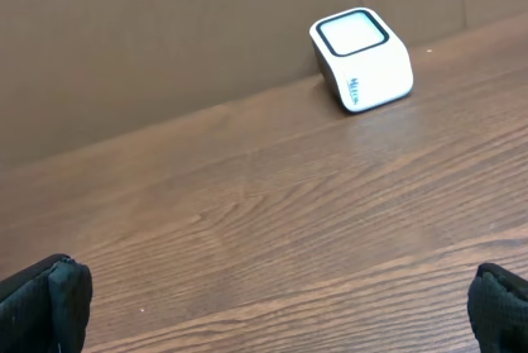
Prompt: How far does the arm still need to advance before the fingertips are even with the white barcode scanner at 361,51?
Response: 40.0 cm

Prompt: What lateral correction lines the TCP up with the white barcode scanner at 361,51?
Response: right: 10.1 cm

